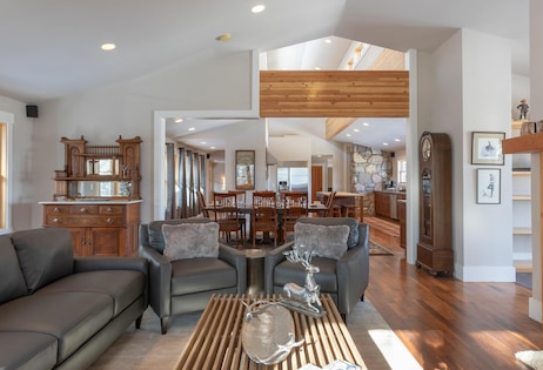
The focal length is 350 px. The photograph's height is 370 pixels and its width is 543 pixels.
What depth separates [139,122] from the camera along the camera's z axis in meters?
5.51

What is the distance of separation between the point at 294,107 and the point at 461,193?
266cm

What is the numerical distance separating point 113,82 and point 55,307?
167 inches

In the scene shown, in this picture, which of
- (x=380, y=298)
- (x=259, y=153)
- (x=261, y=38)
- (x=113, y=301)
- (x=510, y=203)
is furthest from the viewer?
(x=259, y=153)

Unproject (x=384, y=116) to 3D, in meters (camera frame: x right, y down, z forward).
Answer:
(1.76, -1.05, 5.50)

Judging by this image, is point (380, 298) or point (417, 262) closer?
point (380, 298)

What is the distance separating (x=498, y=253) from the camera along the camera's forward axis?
4332 millimetres

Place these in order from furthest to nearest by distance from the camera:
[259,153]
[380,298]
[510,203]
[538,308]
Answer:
[259,153] > [510,203] > [380,298] > [538,308]

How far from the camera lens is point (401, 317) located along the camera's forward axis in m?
3.13

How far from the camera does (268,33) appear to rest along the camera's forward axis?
16.6 feet

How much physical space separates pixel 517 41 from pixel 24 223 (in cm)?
719

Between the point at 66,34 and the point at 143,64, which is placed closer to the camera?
the point at 66,34

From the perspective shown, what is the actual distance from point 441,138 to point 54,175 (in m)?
5.61

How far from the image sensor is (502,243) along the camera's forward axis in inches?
171

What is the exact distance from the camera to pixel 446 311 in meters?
3.28

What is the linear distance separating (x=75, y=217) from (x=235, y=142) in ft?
17.9

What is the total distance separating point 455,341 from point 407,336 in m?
0.35

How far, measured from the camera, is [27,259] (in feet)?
8.01

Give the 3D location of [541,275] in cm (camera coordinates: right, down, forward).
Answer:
(232, 78, 303)

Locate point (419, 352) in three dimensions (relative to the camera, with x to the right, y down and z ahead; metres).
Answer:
(1.05, 1.19, 2.48)

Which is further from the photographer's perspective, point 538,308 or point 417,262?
point 417,262

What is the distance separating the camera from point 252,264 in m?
3.30

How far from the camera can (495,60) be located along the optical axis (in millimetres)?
4384
